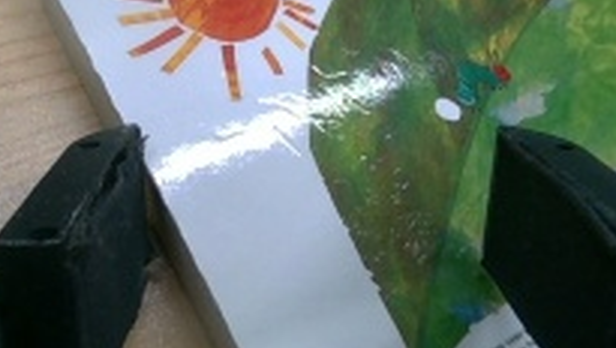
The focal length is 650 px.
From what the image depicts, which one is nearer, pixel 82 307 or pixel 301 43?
pixel 82 307

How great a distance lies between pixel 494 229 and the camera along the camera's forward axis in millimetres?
96

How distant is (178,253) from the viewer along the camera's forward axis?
9.2cm

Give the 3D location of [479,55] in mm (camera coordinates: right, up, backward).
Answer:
(33, 23, -130)

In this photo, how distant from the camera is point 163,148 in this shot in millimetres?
95

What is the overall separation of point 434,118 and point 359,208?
25 millimetres

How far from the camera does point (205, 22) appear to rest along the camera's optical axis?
11.1 cm

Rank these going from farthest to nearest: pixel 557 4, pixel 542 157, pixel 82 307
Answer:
pixel 557 4, pixel 542 157, pixel 82 307

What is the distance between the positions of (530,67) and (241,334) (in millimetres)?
82

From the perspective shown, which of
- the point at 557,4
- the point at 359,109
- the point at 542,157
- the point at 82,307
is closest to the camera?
the point at 82,307

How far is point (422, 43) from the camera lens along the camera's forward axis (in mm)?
126

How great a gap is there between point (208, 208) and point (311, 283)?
0.058 feet

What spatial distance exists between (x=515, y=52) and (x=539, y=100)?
0.01 metres

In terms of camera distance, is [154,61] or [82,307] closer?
[82,307]

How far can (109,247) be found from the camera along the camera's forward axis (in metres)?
0.07

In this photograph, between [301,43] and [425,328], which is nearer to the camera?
[425,328]

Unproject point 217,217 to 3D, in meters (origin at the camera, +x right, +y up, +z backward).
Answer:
(-0.013, -0.006, -0.092)

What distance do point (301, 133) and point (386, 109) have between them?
1.7cm

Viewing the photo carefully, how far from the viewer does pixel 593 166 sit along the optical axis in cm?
8.5

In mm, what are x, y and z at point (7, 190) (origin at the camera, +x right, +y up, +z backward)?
(-50, -3, -105)

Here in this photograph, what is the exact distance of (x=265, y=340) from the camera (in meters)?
0.09

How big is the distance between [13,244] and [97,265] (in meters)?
0.01

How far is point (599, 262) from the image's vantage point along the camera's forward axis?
7.3 cm
